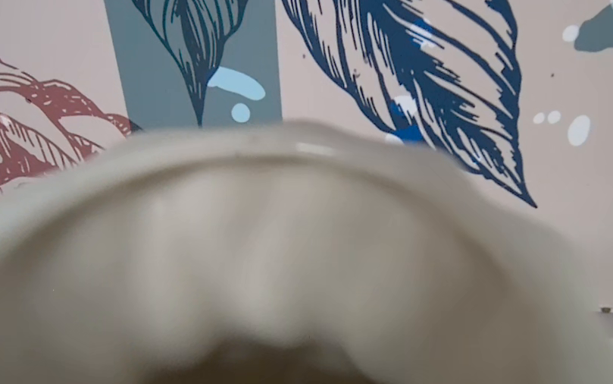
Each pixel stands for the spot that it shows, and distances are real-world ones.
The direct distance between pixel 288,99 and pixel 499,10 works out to 0.110 metres.
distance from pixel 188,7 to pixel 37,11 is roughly 0.076 metres
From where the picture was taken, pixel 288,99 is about 0.276 metres away.
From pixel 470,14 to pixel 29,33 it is 0.219 metres.
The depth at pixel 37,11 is 0.269 metres.
